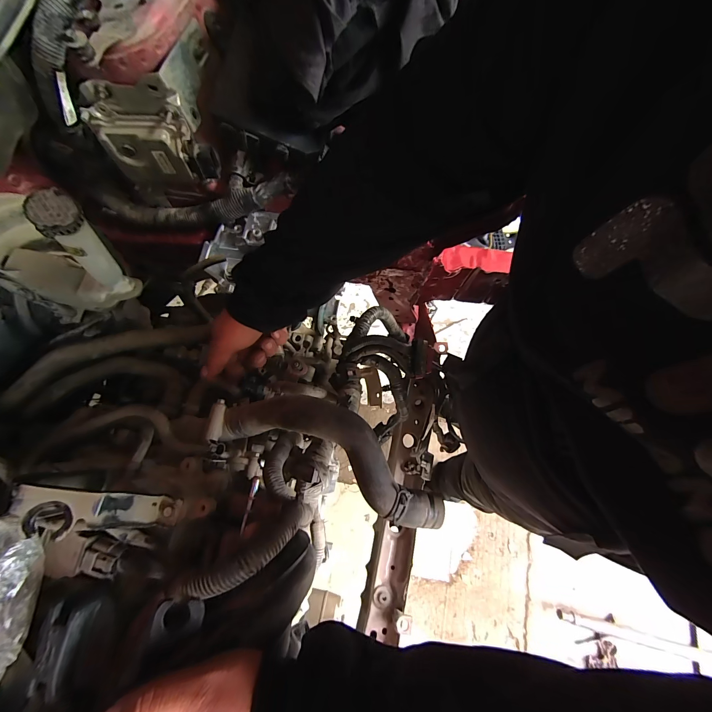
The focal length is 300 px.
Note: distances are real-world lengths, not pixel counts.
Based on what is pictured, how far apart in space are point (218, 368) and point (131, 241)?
0.382m

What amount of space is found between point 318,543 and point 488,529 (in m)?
1.105

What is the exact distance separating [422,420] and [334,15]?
0.748 meters

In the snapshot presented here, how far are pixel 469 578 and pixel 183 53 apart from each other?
63.99 inches

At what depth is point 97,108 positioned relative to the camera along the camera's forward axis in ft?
1.340

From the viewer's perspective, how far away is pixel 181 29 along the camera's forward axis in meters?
0.397

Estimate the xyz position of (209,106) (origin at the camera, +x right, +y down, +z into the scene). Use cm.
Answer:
(-21.6, -36.6, 44.6)

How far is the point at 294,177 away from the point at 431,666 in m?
0.640

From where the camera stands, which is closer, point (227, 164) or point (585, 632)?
point (227, 164)

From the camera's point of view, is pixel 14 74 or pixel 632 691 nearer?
pixel 632 691

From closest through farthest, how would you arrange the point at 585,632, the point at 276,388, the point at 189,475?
the point at 189,475, the point at 276,388, the point at 585,632

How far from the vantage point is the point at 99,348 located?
0.399m

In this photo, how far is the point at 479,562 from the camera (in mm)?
1198

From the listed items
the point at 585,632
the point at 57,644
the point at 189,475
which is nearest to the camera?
the point at 57,644

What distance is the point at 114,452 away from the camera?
1.170 ft

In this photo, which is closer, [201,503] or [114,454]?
[201,503]

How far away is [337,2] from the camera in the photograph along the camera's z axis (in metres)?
0.312

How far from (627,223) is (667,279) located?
1.43 inches

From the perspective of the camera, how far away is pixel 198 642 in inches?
9.21

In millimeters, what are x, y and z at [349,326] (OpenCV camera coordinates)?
(-32, -141, 1452)

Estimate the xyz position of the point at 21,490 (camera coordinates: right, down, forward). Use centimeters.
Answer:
(-23.6, 9.5, 21.5)

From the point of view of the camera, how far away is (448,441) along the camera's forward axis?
0.798 meters

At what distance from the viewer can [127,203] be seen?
1.796 feet
